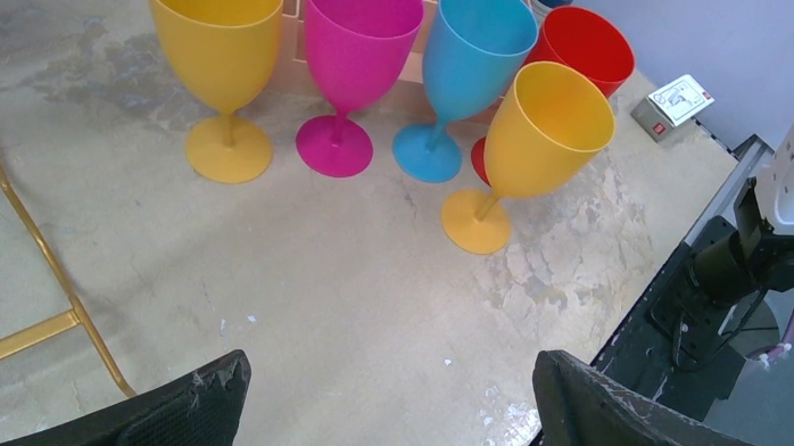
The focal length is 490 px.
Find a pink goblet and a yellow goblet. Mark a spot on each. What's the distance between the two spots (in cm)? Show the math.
Pink goblet: pixel (347, 40), depth ≈ 32.4 cm
Yellow goblet: pixel (538, 159), depth ≈ 34.9 cm
Offset in the image plane ≈ 15.2 cm
Depth offset = 34.9 - 32.4 = 2.5 cm
Total distance = √(offset in the image plane² + depth offset²) = √(15.2² + 2.5²) = 15.4 cm
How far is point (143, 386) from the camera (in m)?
0.345
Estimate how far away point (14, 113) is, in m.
0.401
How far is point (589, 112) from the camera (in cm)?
37.5
